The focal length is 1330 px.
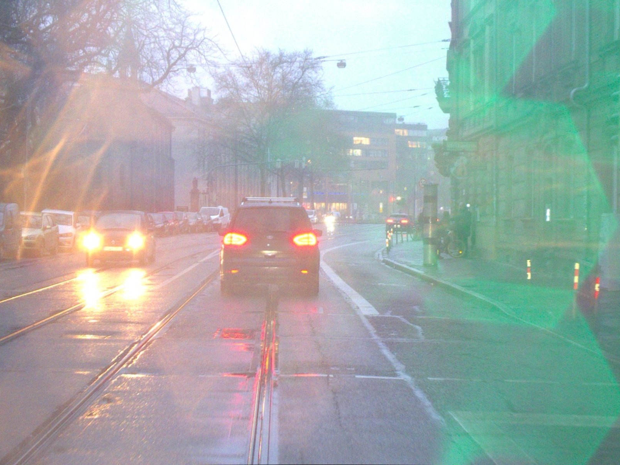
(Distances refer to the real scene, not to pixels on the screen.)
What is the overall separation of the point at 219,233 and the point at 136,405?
13.3 meters

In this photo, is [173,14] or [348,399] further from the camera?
[173,14]

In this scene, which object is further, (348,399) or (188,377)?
(188,377)

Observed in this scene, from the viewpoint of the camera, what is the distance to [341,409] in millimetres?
10291

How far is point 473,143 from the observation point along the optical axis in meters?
44.0

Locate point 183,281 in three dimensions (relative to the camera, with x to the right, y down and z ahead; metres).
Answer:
(-2.75, 1.07, 28.85)

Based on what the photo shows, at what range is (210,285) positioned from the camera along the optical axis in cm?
2366

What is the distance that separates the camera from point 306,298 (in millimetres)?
23757

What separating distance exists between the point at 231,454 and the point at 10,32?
102ft

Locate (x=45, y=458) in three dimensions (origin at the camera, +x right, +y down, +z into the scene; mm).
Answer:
(-1643, 1397, 8254)

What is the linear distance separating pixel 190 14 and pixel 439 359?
141ft

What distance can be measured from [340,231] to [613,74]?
455 inches

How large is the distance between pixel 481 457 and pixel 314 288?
50.6ft

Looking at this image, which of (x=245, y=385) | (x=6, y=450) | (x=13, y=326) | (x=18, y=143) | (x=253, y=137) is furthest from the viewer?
(x=18, y=143)

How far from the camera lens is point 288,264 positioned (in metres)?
23.7

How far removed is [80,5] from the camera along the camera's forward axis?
127 feet

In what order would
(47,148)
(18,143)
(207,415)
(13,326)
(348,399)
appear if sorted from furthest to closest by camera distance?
(47,148) > (18,143) > (13,326) > (348,399) > (207,415)

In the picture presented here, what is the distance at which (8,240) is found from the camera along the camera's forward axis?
128 ft

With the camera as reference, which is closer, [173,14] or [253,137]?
[253,137]

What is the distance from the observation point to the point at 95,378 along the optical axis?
12.0 metres

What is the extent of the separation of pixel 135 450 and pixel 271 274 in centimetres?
1527

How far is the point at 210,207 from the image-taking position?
2378 centimetres

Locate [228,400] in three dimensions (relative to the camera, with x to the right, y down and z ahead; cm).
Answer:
(-66, 135, 1076)
